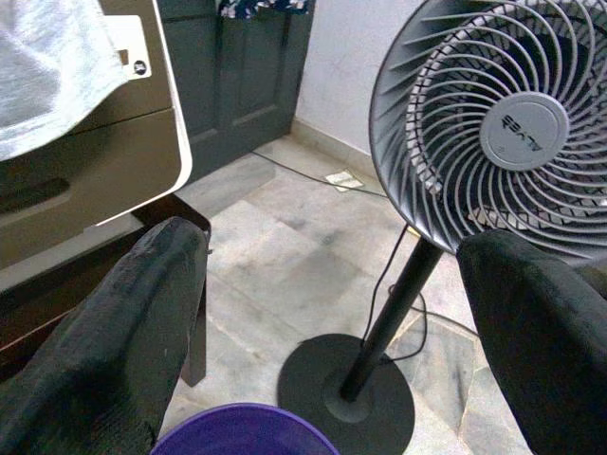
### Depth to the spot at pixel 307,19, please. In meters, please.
1.303 m

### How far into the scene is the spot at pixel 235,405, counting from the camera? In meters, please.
0.474 m

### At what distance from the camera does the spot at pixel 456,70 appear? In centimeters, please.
31.1 cm

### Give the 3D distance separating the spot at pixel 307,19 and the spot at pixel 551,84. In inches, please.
46.9 in

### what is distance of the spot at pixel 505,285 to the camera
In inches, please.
3.1 in

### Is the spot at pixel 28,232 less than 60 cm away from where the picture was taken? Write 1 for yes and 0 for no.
1

